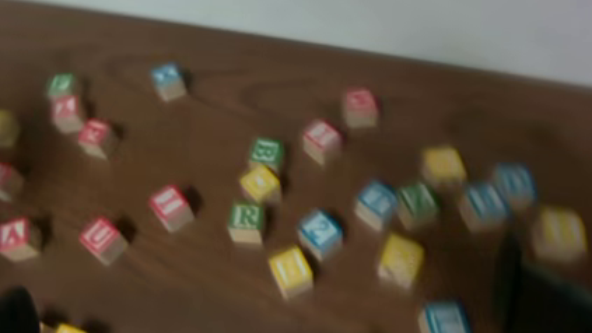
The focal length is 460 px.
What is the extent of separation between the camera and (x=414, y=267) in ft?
1.344

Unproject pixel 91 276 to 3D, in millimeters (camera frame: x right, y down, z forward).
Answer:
(-203, 109, 437)

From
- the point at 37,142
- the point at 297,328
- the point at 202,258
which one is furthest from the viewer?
the point at 37,142

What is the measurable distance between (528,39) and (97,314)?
0.531m

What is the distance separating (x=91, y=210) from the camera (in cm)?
47.4

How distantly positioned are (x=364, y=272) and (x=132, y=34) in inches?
17.69

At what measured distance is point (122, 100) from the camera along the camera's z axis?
0.555 metres

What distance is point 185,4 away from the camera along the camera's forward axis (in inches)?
24.44

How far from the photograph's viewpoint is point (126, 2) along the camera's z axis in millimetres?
650

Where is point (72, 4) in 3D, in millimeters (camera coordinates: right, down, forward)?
(-345, -249, 657)

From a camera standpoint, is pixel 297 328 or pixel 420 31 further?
pixel 420 31

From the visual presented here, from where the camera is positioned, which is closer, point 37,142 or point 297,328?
point 297,328

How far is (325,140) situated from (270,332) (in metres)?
0.196

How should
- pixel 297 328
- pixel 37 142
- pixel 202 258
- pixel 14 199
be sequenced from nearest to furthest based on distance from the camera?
pixel 297 328 → pixel 202 258 → pixel 14 199 → pixel 37 142

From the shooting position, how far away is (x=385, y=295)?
42.9 cm

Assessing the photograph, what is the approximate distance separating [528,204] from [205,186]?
32.5 cm

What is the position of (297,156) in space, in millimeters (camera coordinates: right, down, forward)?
(0, -12, 509)

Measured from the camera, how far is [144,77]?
57.4cm

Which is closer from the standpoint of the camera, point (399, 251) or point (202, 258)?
point (399, 251)

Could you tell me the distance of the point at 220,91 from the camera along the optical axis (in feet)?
1.834

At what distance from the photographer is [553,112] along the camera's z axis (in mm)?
540

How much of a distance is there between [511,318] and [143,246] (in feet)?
1.361

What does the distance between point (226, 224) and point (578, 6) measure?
1.358ft
